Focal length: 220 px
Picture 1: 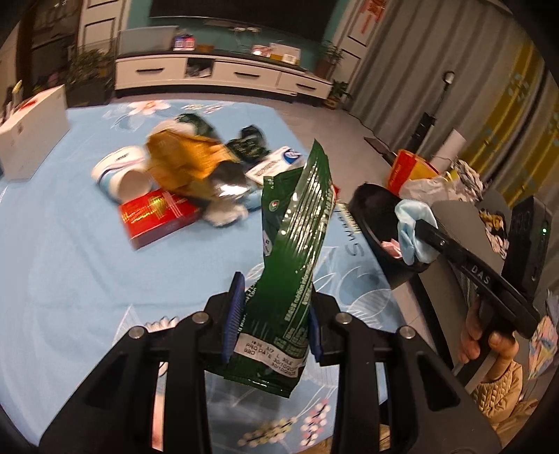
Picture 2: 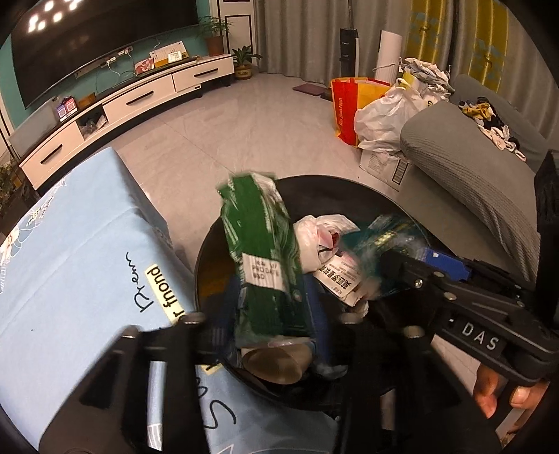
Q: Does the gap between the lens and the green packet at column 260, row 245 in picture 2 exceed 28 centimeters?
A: no
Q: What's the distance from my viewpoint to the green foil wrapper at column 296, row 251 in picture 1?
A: That's 9.1 centimeters.
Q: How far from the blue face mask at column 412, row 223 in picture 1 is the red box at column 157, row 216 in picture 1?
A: roughly 27.8 centimeters
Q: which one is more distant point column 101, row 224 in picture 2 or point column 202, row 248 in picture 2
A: point column 101, row 224 in picture 2
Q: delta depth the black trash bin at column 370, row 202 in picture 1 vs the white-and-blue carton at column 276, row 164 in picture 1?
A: Just about 12.1 centimeters.
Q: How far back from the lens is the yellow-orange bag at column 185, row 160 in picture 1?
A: Looks like 18.5 centimeters.
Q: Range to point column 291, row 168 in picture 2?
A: 91.4 centimeters or so.
